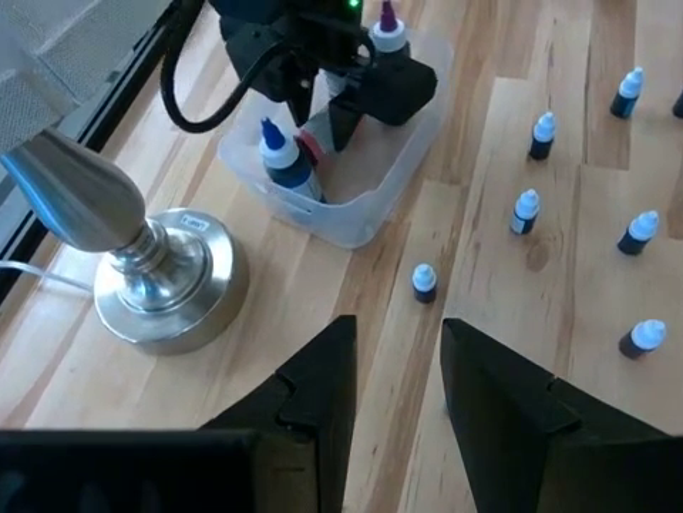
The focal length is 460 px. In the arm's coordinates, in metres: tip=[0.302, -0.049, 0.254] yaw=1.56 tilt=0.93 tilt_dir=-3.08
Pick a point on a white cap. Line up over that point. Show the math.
White cap: pixel (650, 332)
Where the gripper would land: (416, 484)
Gap right in the picture ~ 0.164 m
Gap up in the picture ~ 0.085 m
Picture right, in the arm's axes = (cos(yaw), sin(yaw)) = (cos(1.56), sin(1.56)) = (0.011, 1.000)
Picture up, in the arm's axes = (-sin(yaw), cos(yaw)) = (-1.000, 0.011)
Move = gap right * picture right + gap up * picture up = 0.164 * (0.011, 1.000) + 0.085 * (-1.000, 0.011) = (-0.083, 0.165) m
Goal = tip + move = (0.302, -0.049) + (-0.083, 0.165) = (0.219, 0.116) m
Distance to move = sqrt((-0.083)**2 + 0.165**2) = 0.185 m
Lined up to begin with (within 0.02 m)? 0.185 >= 0.02, so no
